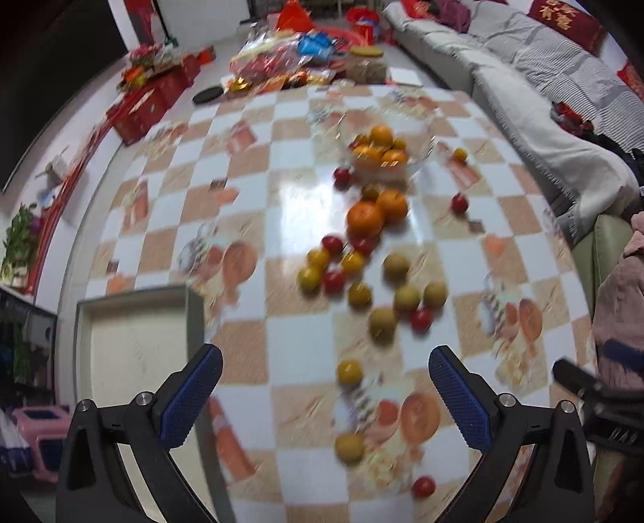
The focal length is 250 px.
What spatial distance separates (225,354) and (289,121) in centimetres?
35.5

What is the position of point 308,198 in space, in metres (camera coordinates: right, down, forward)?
(-0.018, -0.090, 0.283)

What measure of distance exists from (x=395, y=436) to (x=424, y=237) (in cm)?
20.6

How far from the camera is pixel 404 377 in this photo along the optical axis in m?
0.204

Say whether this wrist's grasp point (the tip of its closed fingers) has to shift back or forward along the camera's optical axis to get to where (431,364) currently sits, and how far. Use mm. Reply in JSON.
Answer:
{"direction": "back", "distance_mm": 28}

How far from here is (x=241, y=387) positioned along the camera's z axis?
0.679 feet

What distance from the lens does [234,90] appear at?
25.58 inches

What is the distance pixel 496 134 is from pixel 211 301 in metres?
0.526

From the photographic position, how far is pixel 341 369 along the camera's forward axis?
20.2 cm

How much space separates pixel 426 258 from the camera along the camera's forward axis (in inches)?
9.72

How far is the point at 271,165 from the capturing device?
310mm

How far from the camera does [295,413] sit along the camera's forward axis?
197mm

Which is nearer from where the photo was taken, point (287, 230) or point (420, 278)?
point (420, 278)

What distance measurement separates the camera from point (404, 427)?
0.610ft

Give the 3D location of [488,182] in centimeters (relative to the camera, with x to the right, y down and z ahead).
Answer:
(23.9, -13.4, 28.6)

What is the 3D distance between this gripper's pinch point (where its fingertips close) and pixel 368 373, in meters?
0.102

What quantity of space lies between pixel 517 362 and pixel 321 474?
22.9cm

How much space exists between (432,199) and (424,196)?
0.037 ft

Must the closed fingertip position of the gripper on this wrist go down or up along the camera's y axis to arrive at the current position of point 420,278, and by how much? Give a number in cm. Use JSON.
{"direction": "up", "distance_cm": 3.1}

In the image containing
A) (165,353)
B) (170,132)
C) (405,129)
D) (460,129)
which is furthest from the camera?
(170,132)

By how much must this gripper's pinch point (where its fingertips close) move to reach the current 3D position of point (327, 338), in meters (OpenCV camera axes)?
(0.003, 0.024, 0.092)

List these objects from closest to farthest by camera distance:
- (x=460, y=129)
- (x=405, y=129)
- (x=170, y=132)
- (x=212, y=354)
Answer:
1. (x=212, y=354)
2. (x=405, y=129)
3. (x=460, y=129)
4. (x=170, y=132)

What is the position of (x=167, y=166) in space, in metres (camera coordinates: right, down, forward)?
(-0.268, -0.184, 0.331)

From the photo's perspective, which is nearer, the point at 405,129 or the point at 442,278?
the point at 442,278

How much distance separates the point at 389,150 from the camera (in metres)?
0.289

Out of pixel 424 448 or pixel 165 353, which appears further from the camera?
pixel 165 353

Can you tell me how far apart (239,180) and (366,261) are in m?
0.201
